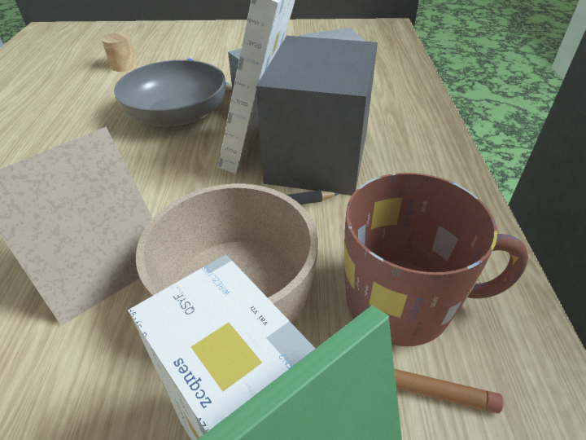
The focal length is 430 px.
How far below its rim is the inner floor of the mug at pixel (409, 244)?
7.9 cm
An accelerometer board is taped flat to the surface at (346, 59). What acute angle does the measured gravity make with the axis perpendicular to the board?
0 deg
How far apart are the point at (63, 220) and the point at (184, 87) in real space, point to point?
28.6 cm
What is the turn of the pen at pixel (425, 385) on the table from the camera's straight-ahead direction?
74 deg
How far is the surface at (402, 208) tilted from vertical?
3 deg
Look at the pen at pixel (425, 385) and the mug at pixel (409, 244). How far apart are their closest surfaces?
1.9 cm
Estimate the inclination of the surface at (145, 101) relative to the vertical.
60 deg
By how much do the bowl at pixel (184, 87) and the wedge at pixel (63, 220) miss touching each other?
12.6 cm
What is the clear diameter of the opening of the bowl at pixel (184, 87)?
11.5 cm
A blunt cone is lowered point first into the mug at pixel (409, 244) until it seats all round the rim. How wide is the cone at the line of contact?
8.3 cm
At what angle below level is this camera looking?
44 deg
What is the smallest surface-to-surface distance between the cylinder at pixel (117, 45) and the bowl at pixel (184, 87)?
8.5 cm
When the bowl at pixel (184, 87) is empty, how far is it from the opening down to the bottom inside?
3.3 cm
